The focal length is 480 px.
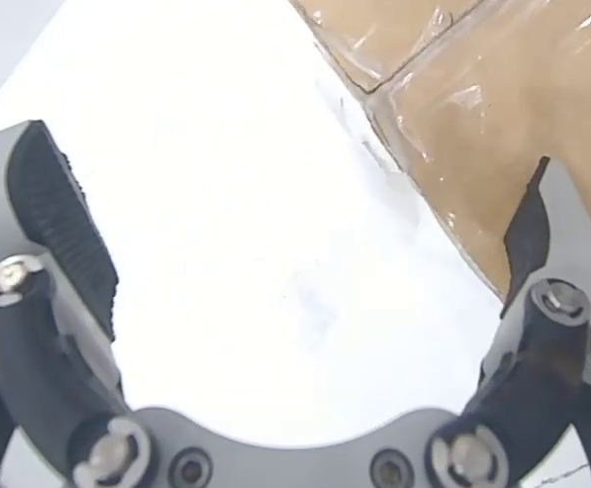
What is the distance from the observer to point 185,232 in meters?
0.41

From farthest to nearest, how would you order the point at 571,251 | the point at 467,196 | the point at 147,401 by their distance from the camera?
the point at 147,401
the point at 467,196
the point at 571,251

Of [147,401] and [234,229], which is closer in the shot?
[234,229]

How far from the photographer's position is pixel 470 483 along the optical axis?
2.45 inches

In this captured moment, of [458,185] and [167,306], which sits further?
[167,306]

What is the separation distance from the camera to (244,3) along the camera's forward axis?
360 millimetres

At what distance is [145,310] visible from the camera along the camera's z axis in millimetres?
445

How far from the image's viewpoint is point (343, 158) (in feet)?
1.10

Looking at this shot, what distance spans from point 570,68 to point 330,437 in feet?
1.02

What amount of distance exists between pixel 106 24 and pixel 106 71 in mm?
50

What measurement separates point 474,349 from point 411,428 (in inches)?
10.41

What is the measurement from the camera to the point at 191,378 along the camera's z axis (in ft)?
1.40

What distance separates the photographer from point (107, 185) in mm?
456

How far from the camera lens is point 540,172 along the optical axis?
115 mm

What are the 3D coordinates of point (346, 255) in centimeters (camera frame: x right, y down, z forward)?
(3.6, 0.8, 34.4)

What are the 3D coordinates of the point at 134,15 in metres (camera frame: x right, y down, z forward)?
(-0.158, -0.218, 0.421)

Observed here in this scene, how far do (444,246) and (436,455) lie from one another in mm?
261

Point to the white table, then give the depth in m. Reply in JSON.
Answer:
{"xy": [194, 168], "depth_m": 0.402}
